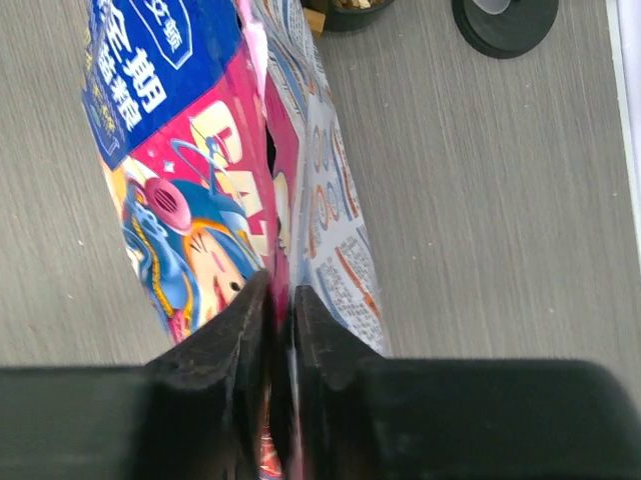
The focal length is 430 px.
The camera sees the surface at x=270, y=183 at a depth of 5.4 in.
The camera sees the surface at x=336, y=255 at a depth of 9.0 in.
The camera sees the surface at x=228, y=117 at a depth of 5.5 in.
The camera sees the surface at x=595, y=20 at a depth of 19.1 in.
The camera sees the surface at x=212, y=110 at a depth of 5.6 in.
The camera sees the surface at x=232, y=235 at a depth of 6.6 in.
